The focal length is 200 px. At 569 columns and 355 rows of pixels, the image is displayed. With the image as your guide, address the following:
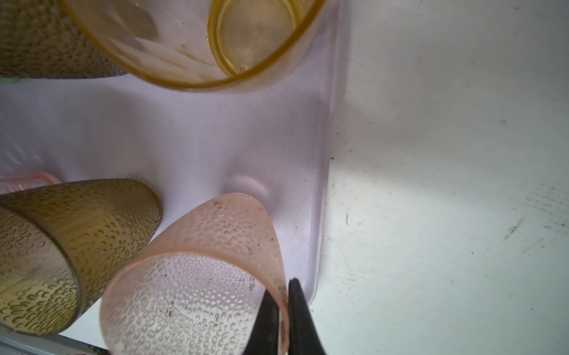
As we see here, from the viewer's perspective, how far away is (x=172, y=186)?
161 millimetres

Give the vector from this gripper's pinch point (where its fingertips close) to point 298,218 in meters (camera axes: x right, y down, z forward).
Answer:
(0.013, -0.017, 0.065)

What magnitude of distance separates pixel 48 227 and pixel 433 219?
0.233 meters

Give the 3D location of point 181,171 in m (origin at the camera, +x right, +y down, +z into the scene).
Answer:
(-0.080, -0.002, 0.157)

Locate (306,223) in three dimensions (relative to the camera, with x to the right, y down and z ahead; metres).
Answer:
(0.018, 0.037, 0.160)

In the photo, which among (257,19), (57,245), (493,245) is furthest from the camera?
(493,245)

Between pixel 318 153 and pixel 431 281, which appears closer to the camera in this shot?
pixel 318 153

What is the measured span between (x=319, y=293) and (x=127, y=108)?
21.2 cm

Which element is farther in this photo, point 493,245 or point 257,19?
point 493,245

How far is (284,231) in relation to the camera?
0.163 m

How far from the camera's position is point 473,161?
14.2 cm

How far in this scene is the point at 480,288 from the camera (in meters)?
0.167

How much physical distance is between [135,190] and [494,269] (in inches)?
11.21

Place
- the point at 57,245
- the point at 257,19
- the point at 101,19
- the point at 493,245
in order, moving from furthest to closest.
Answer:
the point at 493,245, the point at 257,19, the point at 57,245, the point at 101,19

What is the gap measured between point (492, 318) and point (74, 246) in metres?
0.305

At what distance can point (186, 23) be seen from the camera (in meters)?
0.132

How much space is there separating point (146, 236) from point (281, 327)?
12.2cm

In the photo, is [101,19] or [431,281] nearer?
[101,19]

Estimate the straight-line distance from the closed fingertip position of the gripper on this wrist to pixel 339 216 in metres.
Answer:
0.082

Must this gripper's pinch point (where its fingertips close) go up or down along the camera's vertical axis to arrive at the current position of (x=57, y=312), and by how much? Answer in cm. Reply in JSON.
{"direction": "down", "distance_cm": 2.4}

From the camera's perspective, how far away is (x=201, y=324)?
106 mm

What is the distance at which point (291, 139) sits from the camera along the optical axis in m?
0.144

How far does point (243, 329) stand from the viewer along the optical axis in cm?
11.0

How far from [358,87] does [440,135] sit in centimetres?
6.6

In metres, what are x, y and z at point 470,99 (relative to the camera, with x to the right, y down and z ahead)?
(0.123, -0.046, 0.132)

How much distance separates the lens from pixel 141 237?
13.8 centimetres

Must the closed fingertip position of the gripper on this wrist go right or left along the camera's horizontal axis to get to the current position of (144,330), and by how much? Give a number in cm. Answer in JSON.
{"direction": "left", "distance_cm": 6.0}
